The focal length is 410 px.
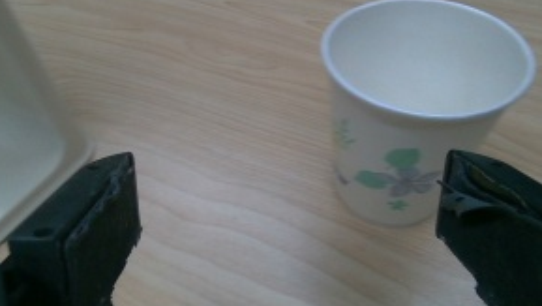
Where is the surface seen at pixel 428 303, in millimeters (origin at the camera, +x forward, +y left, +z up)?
(171, -64, -62)

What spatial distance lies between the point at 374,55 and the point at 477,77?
0.138 ft

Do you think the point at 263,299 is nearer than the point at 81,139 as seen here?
Yes

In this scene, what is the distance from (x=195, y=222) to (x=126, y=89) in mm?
122

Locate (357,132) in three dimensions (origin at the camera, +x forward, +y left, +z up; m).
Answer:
(0.152, -0.032, 0.008)

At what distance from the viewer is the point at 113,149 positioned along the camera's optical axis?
23.6 cm

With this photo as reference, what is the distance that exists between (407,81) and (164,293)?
143mm

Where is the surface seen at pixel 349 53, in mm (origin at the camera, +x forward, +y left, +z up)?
(173, -33, 42)

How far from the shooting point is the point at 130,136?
242 millimetres

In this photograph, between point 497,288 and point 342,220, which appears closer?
point 497,288

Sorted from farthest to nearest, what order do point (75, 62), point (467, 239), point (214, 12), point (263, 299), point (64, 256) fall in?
point (214, 12), point (75, 62), point (263, 299), point (467, 239), point (64, 256)

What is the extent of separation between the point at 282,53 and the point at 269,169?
4.17 inches

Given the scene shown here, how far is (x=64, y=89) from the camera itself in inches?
10.84

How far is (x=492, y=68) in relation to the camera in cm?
16.1

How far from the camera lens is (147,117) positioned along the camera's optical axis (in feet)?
0.83

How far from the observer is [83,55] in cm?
30.1

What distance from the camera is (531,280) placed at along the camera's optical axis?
2.75 inches

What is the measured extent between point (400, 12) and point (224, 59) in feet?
0.48

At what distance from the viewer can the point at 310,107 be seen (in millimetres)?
251

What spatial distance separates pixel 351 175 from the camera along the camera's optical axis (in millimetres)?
177

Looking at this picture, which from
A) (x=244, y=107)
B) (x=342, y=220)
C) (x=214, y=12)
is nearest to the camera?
(x=342, y=220)

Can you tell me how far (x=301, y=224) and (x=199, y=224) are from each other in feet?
0.16

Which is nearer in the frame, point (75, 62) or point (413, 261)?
point (413, 261)
